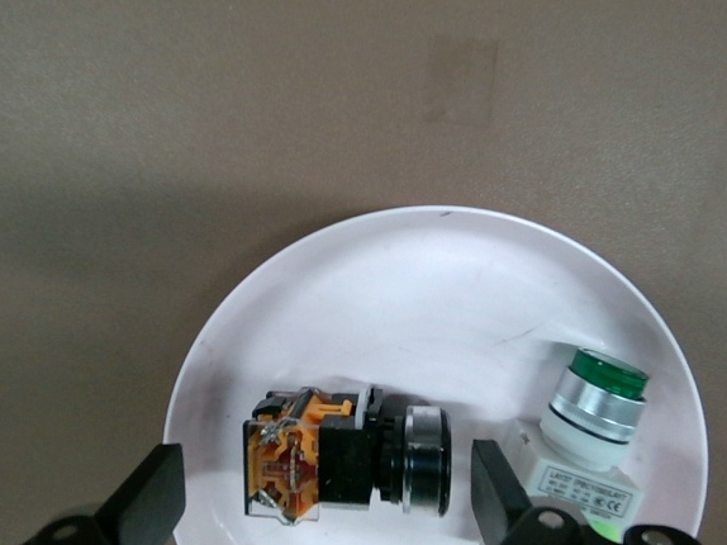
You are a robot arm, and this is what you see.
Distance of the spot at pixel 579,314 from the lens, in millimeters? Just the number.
175
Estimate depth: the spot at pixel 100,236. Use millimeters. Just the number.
177
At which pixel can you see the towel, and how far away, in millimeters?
Towel not visible
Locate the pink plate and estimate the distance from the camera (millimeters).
435,302, 177 mm
